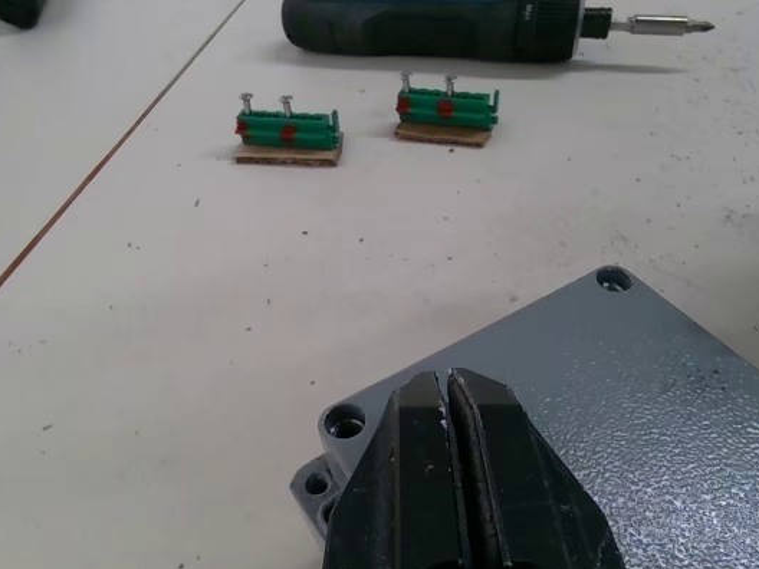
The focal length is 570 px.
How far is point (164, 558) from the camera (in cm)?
14.5
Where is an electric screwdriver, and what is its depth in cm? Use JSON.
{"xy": [485, 29], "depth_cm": 29.7}
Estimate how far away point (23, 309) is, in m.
0.205
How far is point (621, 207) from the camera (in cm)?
23.0
